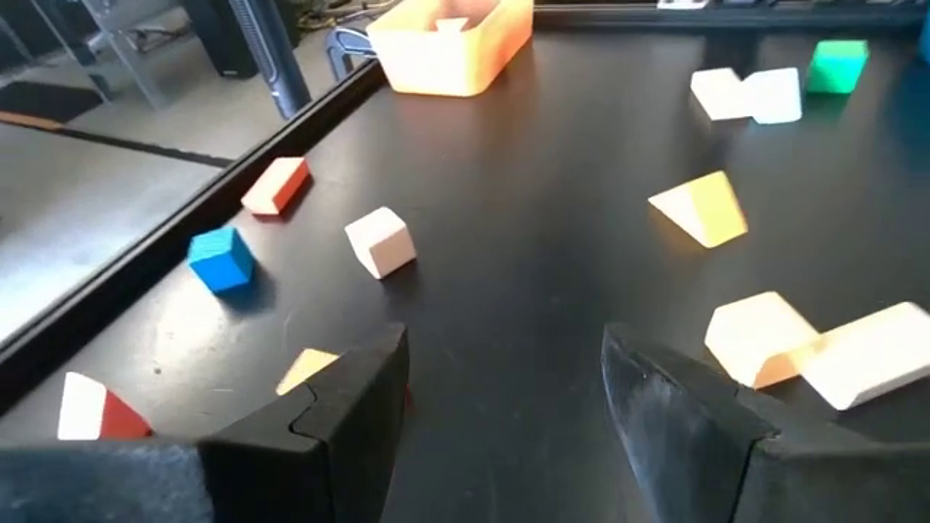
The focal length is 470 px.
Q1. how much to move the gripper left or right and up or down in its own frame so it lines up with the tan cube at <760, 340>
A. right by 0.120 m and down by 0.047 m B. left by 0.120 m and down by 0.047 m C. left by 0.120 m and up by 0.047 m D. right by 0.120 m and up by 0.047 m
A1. A

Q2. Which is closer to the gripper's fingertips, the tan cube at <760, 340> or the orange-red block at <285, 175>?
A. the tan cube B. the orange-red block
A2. A

